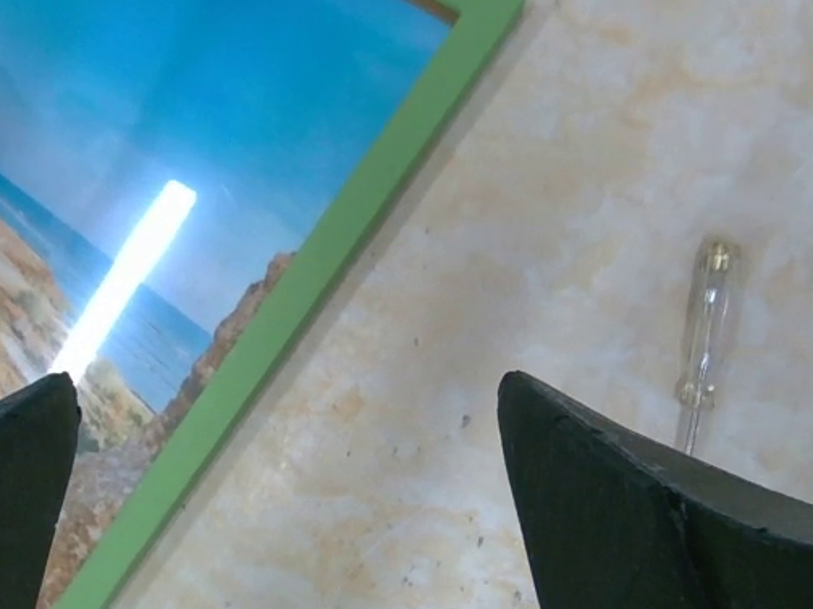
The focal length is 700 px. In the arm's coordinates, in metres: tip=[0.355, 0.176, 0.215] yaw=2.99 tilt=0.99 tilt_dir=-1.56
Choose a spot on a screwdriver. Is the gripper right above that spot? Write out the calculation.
Screwdriver: at (716, 259)
Spot straight below the gripper: (387, 372)
Offset right in the picture ≈ 0.149 m
Offset up in the picture ≈ 0.052 m
Picture right, in the arm's axes = (cos(yaw), sin(yaw)) = (cos(2.99), sin(2.99)) = (-0.989, 0.151)
Picture up, in the arm's axes = (-sin(yaw), cos(yaw)) = (-0.151, -0.989)
Move = offset right × picture right + offset up × picture up = 0.149 × (-0.989, 0.151) + 0.052 × (-0.151, -0.989) = (-0.155, -0.029) m
New position = tip + move = (0.355, 0.176) + (-0.155, -0.029) = (0.200, 0.147) m
Distance to move = √((-0.155)² + (-0.029)²) = 0.158 m
Lined up (within 0.02 m)? 0.158 ≥ 0.02, so no
